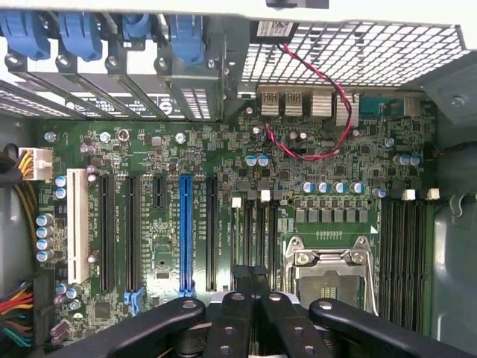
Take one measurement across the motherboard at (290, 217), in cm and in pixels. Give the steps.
True size ≈ 30.9 cm
Edge pixels: (47, 226), (428, 212)
Apparent size = √((428 - 47)² + (226 - 212)²) = 381 px
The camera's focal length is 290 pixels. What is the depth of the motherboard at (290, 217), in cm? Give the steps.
Distance from the camera = focal length × true size / apparent size = 290 × 30.9 / 381 = 23.5 cm
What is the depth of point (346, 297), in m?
0.24
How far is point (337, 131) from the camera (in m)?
0.24
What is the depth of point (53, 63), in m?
0.12
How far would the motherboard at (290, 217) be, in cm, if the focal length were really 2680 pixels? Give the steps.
Distance from the camera = focal length × true size / apparent size = 2680 × 30.9 / 381 = 217.4 cm
